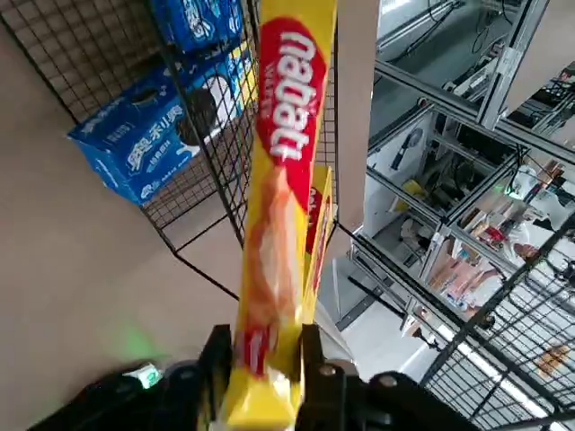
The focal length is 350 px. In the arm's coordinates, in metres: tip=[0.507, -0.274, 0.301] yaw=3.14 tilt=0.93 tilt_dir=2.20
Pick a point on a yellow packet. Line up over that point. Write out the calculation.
Yellow packet: at (278, 216)
Where the gripper would land: (123, 152)
Gap right in the image ≈ 0.018 m
Gap up in the image ≈ 0.056 m, ignoring height (the point only appears below the landing spot because of the viewpoint)
Image right, in the arm's axes = (cos(yaw), sin(yaw)) = (cos(3.14), sin(3.14)) = (-1.000, 0.002)
Image up, in the arm's axes = (-sin(yaw), cos(yaw)) = (-0.002, -1.000)
Move = gap right · image right + gap up · image up = 0.018 · (-1.000, 0.002) + 0.056 · (-0.002, -1.000) = (-0.018, -0.056) m
Target = tip + move = (0.507, -0.274) + (-0.018, -0.056) = (0.489, -0.330) m
Length of the move = √((-0.018)² + (-0.056)²) = 0.059 m
Lined up before the move (within 0.02 m)? 0.059 ≥ 0.02, so no
